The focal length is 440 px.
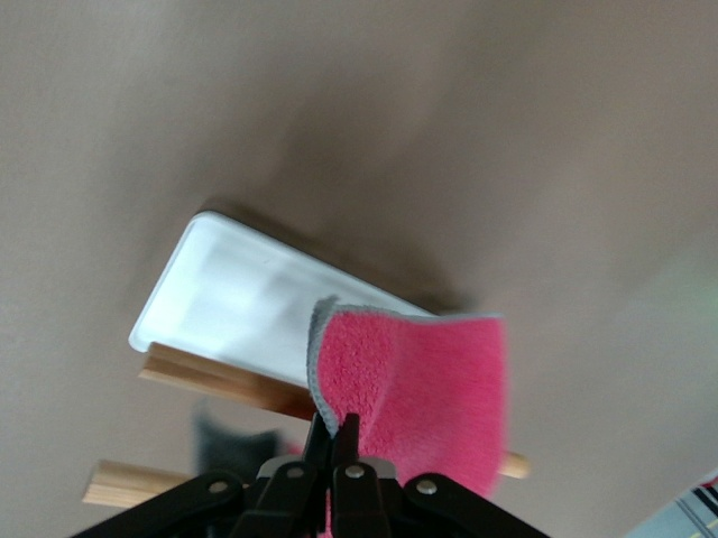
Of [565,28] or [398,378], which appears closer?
[398,378]

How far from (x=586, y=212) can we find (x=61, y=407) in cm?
39.7

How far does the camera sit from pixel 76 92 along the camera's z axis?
0.678ft

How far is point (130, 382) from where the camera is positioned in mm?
300

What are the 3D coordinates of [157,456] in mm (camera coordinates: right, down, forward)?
(-162, 145, 342)

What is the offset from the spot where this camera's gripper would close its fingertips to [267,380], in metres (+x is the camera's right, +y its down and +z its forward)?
(-0.032, -0.014, 0.031)

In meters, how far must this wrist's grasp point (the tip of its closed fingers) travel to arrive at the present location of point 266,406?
0.043

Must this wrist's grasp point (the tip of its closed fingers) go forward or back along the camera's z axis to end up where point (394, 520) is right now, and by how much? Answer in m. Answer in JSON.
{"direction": "back", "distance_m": 0.057}

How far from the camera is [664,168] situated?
1.026ft

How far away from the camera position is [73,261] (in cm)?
24.8

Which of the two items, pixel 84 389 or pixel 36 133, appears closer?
pixel 36 133

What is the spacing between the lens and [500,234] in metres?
0.309

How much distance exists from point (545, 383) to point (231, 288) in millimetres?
306

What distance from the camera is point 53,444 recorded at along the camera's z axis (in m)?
0.312

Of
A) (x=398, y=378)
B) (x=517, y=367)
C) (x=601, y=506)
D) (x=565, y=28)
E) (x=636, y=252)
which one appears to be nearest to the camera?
(x=398, y=378)

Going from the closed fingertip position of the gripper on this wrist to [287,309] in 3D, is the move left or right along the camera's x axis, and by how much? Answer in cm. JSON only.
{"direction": "left", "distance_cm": 4.0}

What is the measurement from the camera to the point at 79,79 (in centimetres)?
20.4

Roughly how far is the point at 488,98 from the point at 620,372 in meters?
0.326

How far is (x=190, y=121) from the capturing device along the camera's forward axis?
22.5cm

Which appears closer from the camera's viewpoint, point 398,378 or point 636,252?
point 398,378

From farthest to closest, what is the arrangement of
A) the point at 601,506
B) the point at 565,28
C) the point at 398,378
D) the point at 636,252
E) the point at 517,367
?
1. the point at 601,506
2. the point at 517,367
3. the point at 636,252
4. the point at 565,28
5. the point at 398,378

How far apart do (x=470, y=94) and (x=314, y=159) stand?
98 mm

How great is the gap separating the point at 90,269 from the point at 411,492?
231 mm

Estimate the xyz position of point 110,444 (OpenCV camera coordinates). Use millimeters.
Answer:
(-190, 129, 324)

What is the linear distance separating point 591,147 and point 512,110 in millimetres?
70

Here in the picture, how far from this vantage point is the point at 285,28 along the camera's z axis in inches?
8.40

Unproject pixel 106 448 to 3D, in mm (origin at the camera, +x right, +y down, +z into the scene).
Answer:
(-194, 132, 326)
